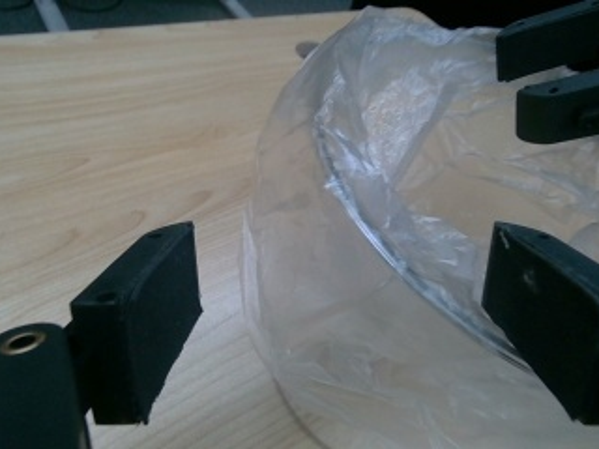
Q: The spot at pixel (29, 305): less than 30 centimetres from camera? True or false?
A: true
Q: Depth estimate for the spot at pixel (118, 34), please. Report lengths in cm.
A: 40.3 centimetres
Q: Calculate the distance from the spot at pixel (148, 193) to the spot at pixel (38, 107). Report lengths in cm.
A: 12.4 centimetres
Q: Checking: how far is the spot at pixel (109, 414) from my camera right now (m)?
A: 0.069 metres
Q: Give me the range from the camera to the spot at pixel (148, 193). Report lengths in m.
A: 0.288 metres
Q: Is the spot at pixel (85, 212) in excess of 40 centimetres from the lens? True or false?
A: false
